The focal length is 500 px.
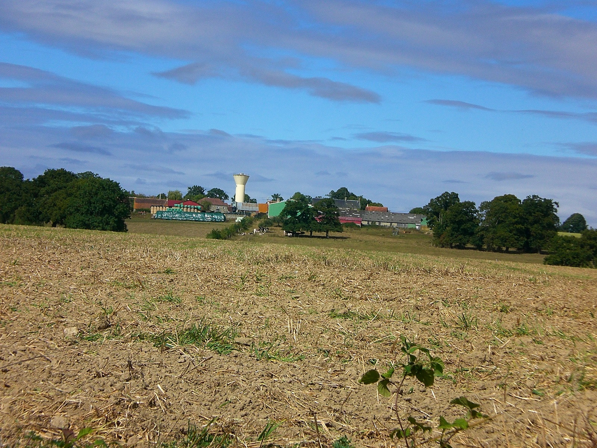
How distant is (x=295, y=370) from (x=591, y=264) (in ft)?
167

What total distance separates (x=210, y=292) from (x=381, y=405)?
17.0 ft

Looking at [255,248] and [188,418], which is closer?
[188,418]

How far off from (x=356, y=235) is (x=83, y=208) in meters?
40.7

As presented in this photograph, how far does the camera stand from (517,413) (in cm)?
462

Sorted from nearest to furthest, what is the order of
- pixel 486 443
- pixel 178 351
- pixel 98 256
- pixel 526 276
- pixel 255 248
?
pixel 486 443 → pixel 178 351 → pixel 98 256 → pixel 526 276 → pixel 255 248

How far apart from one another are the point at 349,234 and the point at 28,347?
72593mm

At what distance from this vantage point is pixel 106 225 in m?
50.8

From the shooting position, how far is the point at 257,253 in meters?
17.2

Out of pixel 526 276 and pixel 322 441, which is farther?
pixel 526 276

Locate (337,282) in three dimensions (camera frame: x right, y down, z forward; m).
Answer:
(0.86, 1.28, 10.87)

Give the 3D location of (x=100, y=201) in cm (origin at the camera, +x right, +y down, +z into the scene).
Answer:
(-2053, -230, 5166)

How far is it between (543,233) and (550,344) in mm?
64501

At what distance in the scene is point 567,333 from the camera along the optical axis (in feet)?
24.9

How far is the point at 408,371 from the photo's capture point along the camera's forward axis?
130 inches

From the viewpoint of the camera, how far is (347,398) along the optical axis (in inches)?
190

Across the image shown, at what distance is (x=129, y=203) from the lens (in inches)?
2231

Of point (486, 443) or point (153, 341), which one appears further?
point (153, 341)

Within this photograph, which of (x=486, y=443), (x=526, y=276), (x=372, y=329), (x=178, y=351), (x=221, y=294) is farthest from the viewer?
(x=526, y=276)

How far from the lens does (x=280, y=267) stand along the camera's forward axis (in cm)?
1310

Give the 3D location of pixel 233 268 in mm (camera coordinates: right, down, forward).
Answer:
(-1588, 1085, 12219)

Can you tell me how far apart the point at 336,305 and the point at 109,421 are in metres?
4.94

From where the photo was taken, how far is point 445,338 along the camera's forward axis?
692 cm
